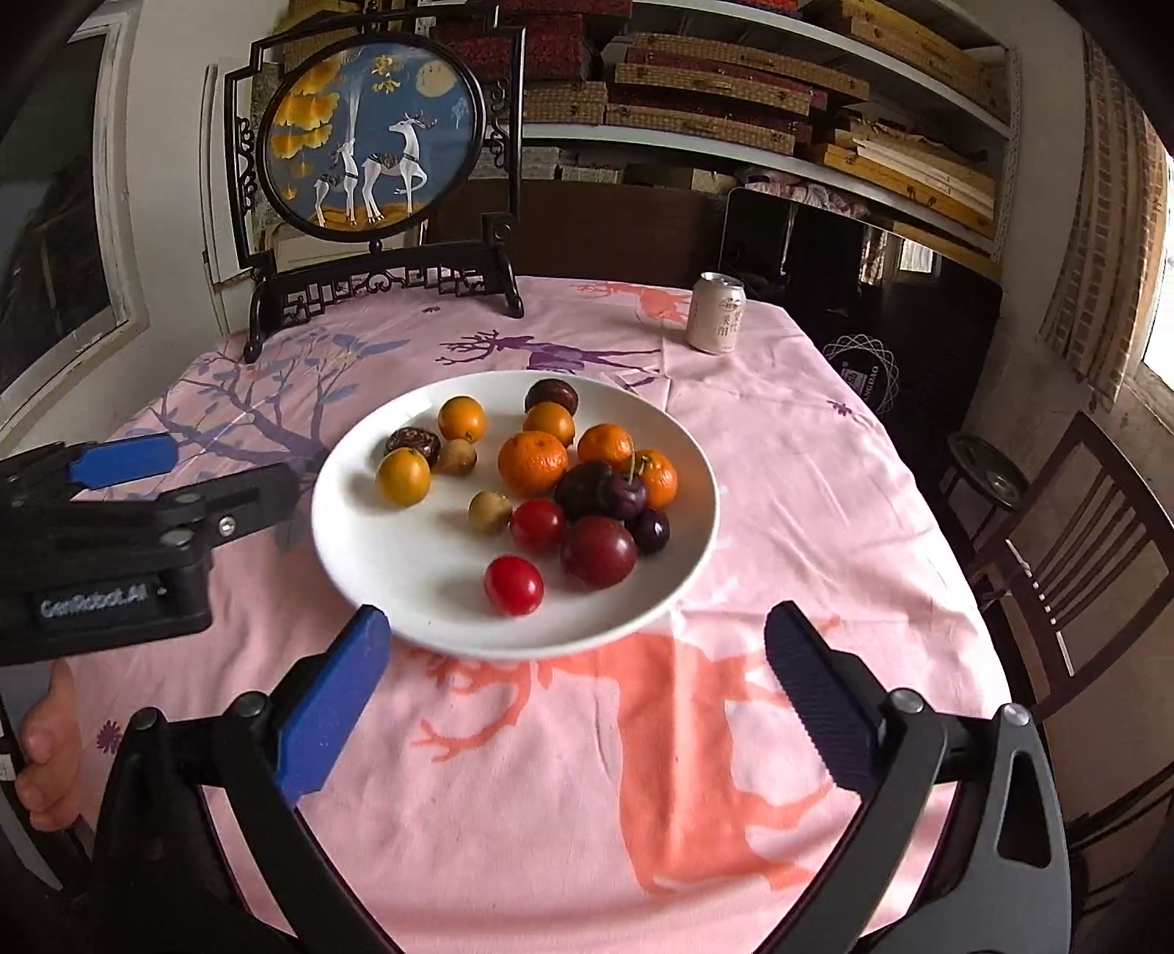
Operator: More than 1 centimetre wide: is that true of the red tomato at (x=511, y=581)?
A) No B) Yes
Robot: B
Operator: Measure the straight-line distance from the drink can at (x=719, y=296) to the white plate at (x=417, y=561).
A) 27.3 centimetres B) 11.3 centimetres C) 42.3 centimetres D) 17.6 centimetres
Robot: C
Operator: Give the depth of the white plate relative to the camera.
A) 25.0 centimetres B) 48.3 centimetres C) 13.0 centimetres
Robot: A
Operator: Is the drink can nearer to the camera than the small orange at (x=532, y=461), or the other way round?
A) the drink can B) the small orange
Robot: B
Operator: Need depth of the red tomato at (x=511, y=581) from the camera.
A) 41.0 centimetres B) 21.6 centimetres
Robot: B
